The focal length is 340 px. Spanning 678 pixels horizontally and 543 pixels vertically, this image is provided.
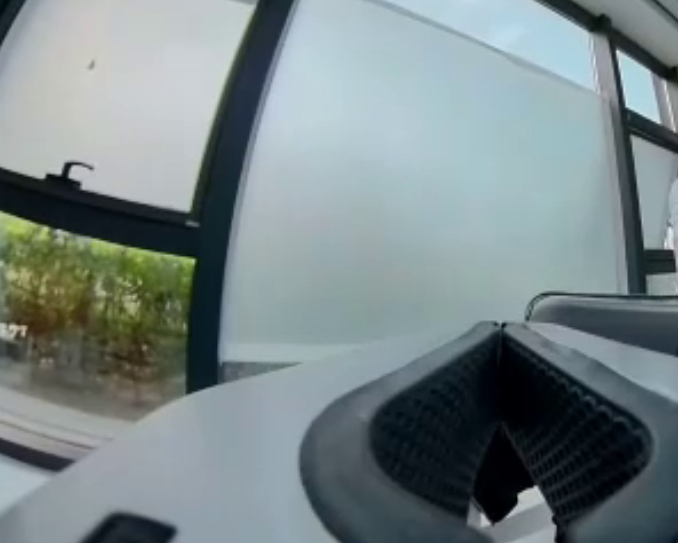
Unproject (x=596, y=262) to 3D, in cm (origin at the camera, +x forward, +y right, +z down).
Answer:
(127.3, 111.1, 3.1)

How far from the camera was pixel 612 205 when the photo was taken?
1288 millimetres

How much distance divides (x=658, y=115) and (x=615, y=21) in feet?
2.428

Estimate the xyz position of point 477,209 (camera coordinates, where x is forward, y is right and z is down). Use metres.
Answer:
(1.154, 0.478, -0.205)

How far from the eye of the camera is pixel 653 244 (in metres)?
1.311

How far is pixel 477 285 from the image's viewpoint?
116.4 centimetres

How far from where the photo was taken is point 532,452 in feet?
0.313

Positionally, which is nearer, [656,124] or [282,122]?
[282,122]

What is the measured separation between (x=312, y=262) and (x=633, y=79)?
2133mm

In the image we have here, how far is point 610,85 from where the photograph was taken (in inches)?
47.44

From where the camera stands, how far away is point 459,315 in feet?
3.784

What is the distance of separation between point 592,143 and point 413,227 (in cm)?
105.6

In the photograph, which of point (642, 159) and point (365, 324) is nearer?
point (365, 324)

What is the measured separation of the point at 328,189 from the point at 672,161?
209.4 centimetres

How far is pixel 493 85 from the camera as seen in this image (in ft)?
3.764

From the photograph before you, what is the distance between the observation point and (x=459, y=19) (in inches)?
43.58

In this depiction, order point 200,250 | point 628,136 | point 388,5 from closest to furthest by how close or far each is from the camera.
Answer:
point 200,250 → point 388,5 → point 628,136

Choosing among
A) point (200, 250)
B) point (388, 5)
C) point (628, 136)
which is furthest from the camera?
point (628, 136)

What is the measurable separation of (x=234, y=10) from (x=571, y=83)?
151.3 cm

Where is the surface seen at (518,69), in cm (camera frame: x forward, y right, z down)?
(116.6, 72.8, -85.8)

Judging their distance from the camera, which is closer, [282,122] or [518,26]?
[282,122]

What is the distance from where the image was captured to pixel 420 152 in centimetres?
110.7

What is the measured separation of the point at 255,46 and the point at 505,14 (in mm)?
1131
